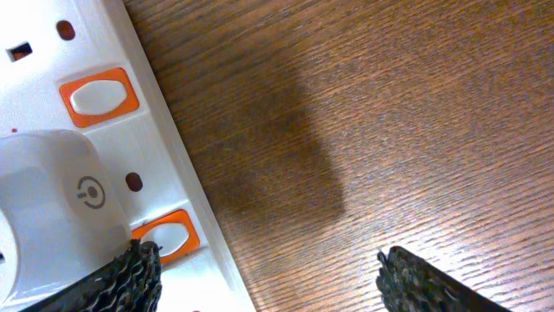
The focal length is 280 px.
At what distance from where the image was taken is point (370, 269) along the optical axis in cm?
12.3

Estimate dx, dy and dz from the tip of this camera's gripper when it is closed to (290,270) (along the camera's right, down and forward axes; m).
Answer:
(0.007, 0.017, 0.030)

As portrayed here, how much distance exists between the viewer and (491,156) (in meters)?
0.116

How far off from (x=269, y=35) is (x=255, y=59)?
1.1 centimetres

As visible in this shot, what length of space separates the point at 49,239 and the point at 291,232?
0.276 feet

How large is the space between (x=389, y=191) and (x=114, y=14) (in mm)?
127

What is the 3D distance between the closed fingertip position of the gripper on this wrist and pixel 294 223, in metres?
0.029

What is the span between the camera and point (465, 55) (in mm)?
112

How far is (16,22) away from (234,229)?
0.354 ft

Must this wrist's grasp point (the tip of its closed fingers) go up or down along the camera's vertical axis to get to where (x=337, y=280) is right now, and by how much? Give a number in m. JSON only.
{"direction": "down", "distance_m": 0.021}

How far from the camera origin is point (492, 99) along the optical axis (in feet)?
0.372

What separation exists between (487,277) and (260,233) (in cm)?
10.0

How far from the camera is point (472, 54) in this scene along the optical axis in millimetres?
112

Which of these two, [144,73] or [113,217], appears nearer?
[113,217]

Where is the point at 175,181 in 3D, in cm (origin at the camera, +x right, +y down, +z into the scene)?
(-3.6, 1.0, 10.1)

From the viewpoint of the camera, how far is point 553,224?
0.117 metres

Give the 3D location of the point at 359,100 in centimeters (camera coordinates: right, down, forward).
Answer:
(3.5, -2.3, 11.6)

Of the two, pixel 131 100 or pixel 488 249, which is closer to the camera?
pixel 131 100

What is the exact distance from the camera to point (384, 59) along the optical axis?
0.114 metres

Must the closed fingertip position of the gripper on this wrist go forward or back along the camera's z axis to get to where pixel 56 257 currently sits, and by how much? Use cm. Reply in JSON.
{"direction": "back", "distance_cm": 2.6}

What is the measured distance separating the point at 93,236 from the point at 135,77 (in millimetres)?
55

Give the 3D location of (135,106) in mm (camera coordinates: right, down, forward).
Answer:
(-49, -17, 98)

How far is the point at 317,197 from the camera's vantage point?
0.121 m

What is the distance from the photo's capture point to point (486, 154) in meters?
0.116

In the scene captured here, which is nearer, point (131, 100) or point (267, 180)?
point (131, 100)
